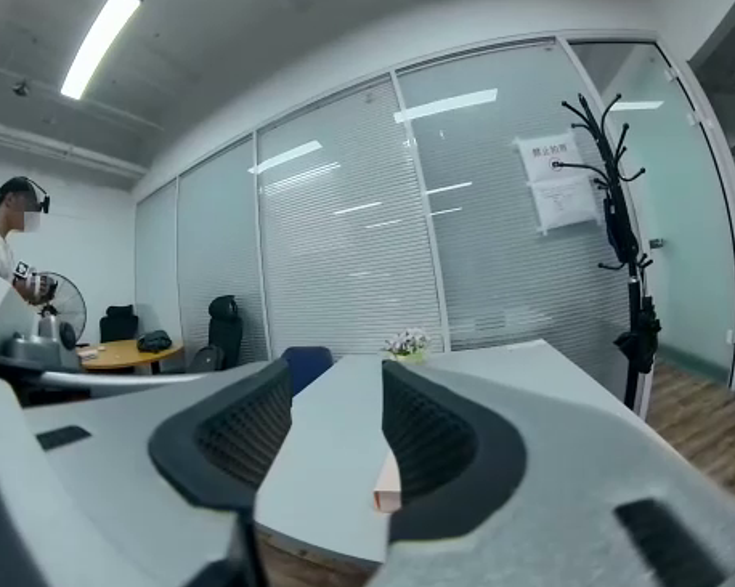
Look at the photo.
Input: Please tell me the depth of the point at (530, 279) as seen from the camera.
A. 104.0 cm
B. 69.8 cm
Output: A
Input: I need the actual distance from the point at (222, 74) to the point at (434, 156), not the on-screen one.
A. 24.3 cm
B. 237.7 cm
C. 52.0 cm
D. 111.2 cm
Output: B
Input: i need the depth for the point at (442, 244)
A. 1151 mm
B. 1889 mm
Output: A
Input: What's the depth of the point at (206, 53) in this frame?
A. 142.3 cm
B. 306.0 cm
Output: A
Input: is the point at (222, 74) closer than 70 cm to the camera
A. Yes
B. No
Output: B
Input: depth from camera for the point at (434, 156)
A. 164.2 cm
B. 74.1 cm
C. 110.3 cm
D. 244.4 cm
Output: C
